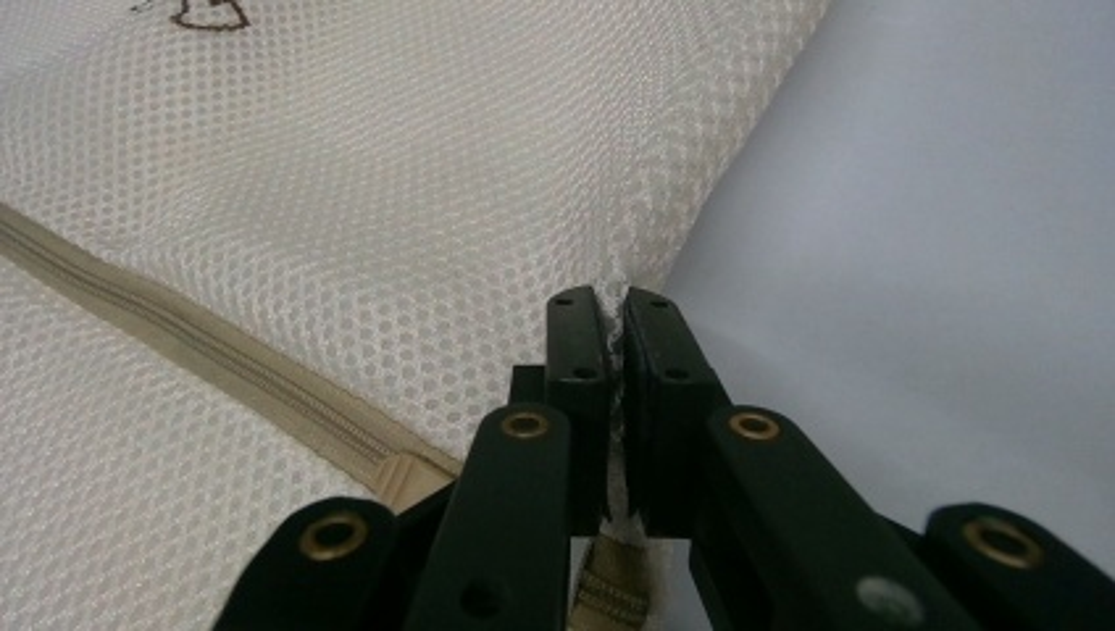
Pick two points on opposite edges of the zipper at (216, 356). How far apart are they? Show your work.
True size ~ 1.4 cm
Opposite edges: (204, 376), (235, 327)
Size in pixels = sqrt((235 - 204)**2 + (376 - 327)**2) = 58 px
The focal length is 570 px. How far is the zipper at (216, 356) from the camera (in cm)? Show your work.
Depth = focal length * true size / size in pixels = 570 * 1.4 / 58 = 13.8 cm
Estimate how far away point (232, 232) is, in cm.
15.8
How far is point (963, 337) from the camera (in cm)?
11.5
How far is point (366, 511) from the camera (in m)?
0.059
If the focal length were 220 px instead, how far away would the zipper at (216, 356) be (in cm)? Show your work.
Depth = focal length * true size / size in pixels = 220 * 1.4 / 58 = 5.3 cm
